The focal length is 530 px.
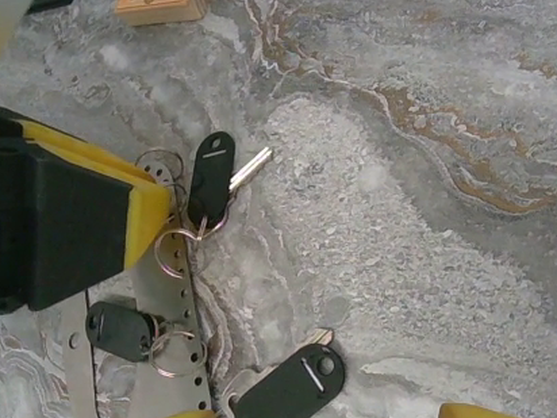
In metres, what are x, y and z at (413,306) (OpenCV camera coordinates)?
(0.048, 0.035, 0.183)

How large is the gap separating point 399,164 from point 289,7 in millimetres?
112

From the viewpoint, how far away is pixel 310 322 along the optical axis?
0.663 ft

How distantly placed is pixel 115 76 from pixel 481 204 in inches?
9.24

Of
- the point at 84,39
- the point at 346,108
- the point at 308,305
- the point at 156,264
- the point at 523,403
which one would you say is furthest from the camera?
the point at 84,39

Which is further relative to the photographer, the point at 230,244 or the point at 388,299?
the point at 230,244

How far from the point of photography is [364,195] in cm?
20.9

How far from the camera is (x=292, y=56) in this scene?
256 mm

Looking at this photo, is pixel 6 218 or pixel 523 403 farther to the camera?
pixel 6 218

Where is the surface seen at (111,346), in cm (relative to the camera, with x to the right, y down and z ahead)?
(-7.7, 6.4, 24.8)

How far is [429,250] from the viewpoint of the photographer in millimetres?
187

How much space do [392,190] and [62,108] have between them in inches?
9.20

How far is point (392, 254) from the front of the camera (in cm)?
19.4

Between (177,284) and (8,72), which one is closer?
(177,284)

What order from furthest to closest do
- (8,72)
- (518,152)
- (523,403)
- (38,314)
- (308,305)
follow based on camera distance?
(8,72)
(38,314)
(308,305)
(518,152)
(523,403)

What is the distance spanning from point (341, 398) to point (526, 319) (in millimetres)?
70

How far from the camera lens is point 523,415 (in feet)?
0.500

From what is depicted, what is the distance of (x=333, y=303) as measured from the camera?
0.200m

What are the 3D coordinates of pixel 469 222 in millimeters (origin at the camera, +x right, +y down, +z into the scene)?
(68, 5, 182)

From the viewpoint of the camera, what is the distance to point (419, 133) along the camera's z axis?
20.5 centimetres

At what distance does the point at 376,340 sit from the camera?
186 millimetres

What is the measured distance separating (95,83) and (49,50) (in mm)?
69

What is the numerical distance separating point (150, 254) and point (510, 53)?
180mm
